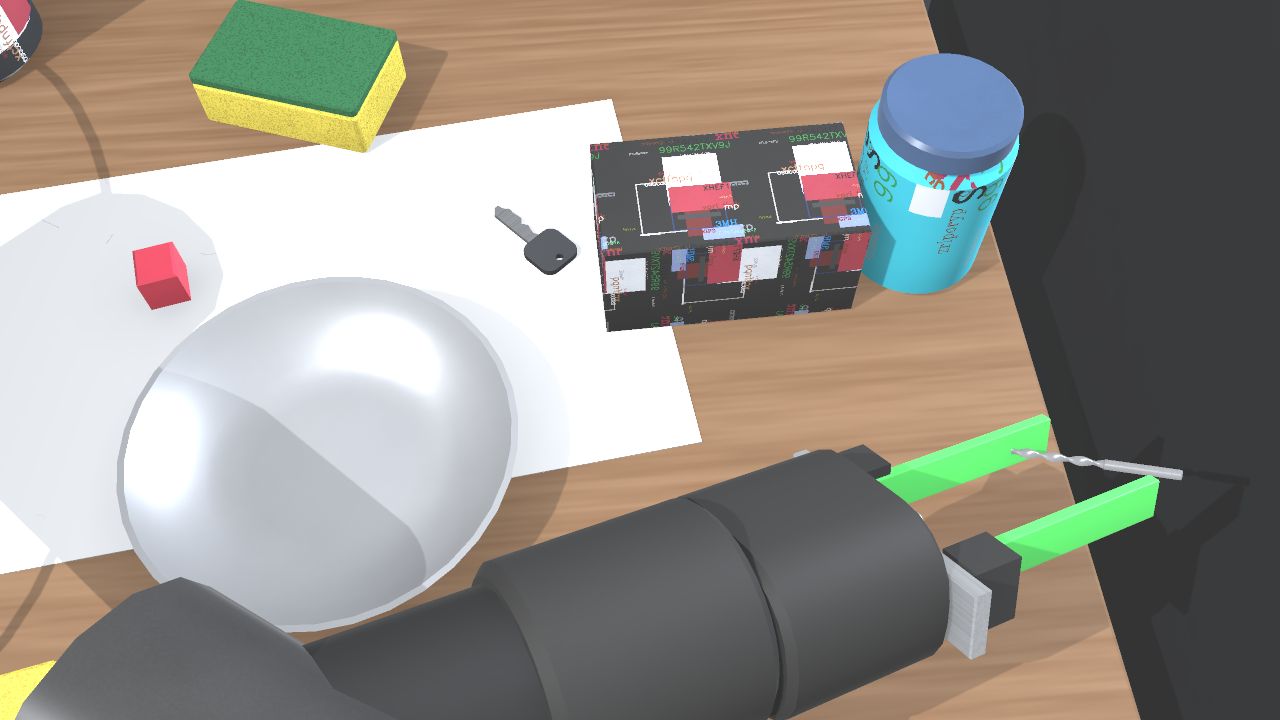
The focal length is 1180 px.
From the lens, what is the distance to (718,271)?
21.47 inches

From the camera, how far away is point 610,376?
567 mm

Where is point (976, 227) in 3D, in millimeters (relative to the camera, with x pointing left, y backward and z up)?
(-157, -549, 62)

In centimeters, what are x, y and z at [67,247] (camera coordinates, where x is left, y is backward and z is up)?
(29.6, -60.8, 5.8)

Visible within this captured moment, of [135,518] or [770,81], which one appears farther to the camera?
[770,81]

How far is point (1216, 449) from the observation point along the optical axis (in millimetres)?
488

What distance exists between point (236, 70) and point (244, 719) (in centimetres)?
45.5

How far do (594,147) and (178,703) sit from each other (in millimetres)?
358

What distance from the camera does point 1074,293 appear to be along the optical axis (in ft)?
2.029

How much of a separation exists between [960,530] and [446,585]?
0.229 m

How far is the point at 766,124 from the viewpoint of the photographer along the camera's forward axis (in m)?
0.651

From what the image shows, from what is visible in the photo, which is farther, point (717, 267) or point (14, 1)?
point (14, 1)

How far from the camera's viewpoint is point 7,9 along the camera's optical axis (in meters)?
0.645

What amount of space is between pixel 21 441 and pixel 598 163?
0.299 m

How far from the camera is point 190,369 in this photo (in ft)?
1.778

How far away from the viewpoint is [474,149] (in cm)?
64.1

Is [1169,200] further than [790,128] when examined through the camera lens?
No
